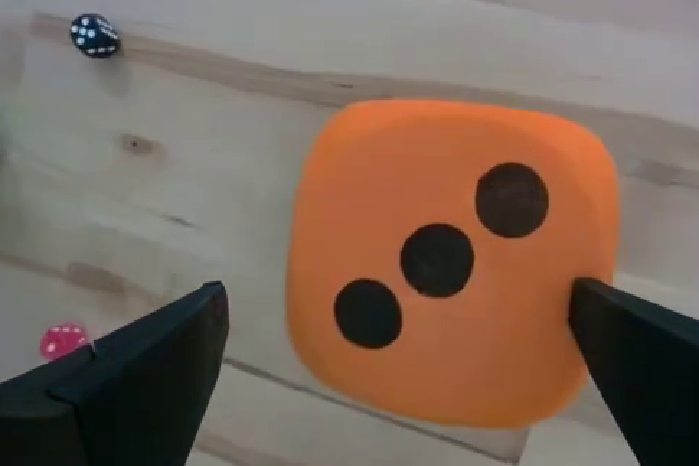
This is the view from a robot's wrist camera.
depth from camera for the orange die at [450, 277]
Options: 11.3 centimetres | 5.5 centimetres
11.3 centimetres
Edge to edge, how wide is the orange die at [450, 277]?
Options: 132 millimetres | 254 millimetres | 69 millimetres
69 millimetres
